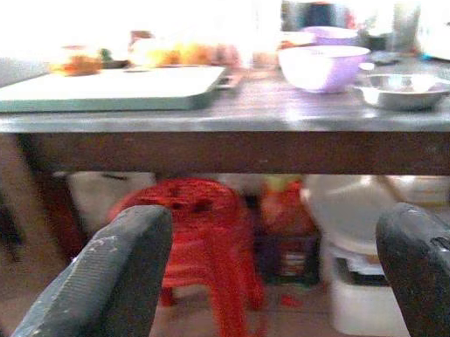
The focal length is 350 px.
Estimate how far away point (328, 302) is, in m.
1.11
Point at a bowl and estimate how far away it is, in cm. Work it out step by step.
Pixel: (315, 68)
Endpoints: (281, 68), (358, 68)
Size in the image = 358 - 281 = 77 px
Real size ~ 12.1 cm
Depth = focal length * real size / size in the image = 350 * 12.1 / 77 = 55.0 cm
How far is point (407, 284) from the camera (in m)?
0.08
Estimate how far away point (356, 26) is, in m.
0.96
